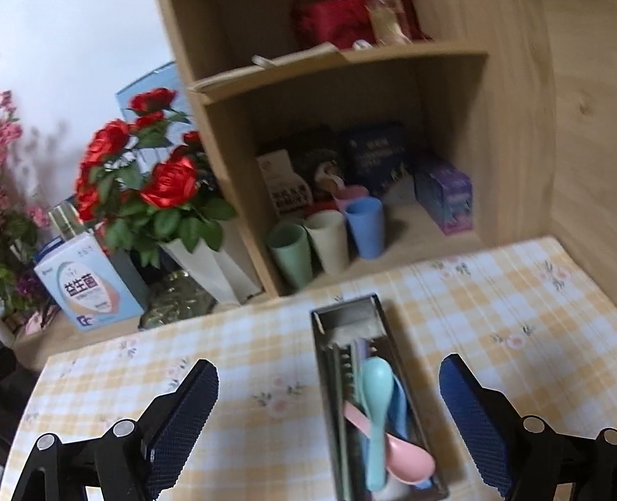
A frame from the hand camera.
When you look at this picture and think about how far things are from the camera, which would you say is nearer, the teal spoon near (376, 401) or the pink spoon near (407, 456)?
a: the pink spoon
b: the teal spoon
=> a
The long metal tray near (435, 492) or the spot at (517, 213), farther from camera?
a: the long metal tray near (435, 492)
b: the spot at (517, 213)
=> b
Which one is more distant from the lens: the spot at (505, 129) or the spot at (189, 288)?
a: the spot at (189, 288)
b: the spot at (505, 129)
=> a
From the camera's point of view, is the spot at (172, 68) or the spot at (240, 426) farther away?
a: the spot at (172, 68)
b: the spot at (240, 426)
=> a
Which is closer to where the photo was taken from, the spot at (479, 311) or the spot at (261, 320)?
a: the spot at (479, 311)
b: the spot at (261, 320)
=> a
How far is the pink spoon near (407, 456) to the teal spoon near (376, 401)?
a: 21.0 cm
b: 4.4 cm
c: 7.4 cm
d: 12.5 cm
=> c
